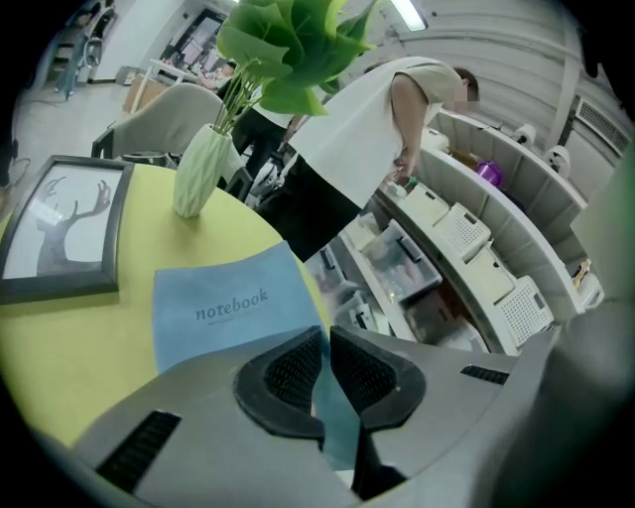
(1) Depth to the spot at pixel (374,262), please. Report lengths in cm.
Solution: 90.6 centimetres.
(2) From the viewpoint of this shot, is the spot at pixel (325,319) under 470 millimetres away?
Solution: Yes.
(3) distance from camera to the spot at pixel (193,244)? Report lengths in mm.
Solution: 164 millimetres.
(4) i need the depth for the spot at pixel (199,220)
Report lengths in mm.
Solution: 190 millimetres.
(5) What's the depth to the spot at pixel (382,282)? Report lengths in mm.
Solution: 846 millimetres.
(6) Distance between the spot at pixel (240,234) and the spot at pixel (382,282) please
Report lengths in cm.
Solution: 81.8 centimetres.
